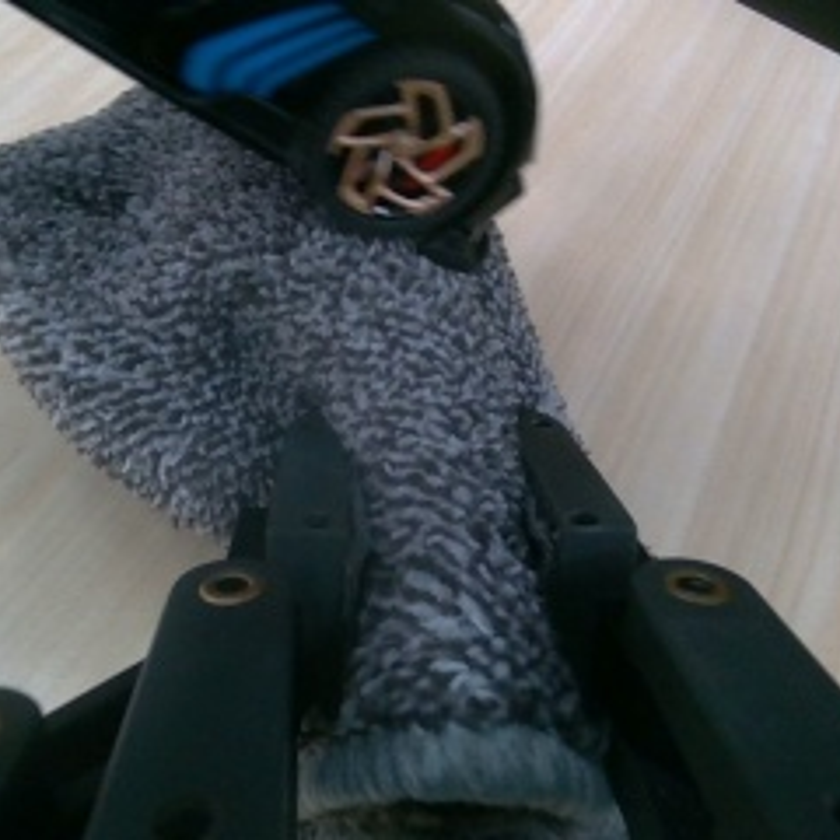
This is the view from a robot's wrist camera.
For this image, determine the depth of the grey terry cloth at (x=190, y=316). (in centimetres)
around 10.9 centimetres

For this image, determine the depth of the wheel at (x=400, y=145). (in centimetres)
around 7.9 centimetres

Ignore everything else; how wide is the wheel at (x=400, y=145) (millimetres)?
around 21 millimetres

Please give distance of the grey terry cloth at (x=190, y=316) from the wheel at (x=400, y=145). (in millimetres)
around 43 millimetres

